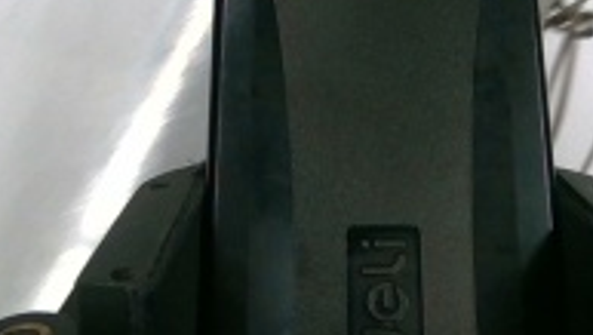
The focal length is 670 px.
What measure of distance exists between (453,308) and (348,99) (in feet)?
0.095

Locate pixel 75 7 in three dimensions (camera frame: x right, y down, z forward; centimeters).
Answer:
(-4.4, -3.2, 13.6)

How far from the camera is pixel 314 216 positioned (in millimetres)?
81

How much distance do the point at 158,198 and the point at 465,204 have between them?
0.126 ft

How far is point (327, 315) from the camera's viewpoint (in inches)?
3.07

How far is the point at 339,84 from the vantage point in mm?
86

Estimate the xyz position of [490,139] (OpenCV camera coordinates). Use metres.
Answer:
(0.024, -0.003, 0.084)

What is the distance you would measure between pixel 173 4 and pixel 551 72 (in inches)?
2.98

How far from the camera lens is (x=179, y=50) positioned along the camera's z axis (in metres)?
0.132

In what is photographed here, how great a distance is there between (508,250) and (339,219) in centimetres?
2.1

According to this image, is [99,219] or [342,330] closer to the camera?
[342,330]

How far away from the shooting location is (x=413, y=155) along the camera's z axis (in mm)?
83

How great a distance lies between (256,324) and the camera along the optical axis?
0.078 meters

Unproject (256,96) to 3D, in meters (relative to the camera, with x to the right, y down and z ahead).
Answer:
(-0.005, -0.009, 0.085)

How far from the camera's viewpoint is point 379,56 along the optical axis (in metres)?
0.087

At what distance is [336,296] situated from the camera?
0.258ft

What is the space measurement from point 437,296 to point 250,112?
0.032 m

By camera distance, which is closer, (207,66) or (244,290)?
(244,290)

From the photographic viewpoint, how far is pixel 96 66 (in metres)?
0.132

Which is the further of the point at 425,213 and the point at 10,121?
the point at 10,121

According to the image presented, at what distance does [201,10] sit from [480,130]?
0.071 meters
